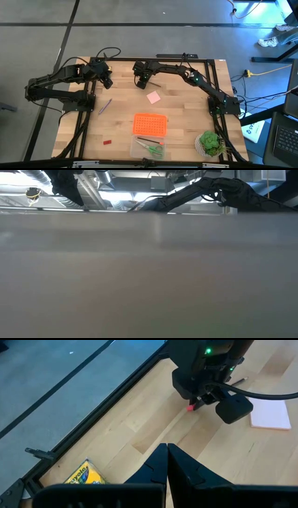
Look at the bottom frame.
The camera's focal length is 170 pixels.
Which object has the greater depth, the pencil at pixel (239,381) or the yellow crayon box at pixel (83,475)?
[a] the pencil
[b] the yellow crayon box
a
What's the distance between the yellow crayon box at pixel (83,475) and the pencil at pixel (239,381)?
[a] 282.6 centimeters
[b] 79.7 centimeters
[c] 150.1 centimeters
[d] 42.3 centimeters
d
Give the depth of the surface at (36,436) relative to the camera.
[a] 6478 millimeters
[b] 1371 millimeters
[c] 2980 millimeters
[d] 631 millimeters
b
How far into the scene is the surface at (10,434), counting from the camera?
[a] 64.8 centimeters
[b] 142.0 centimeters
b
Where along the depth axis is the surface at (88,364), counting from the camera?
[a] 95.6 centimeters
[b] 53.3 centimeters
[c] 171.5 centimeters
c
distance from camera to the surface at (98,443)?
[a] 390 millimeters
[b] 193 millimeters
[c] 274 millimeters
a
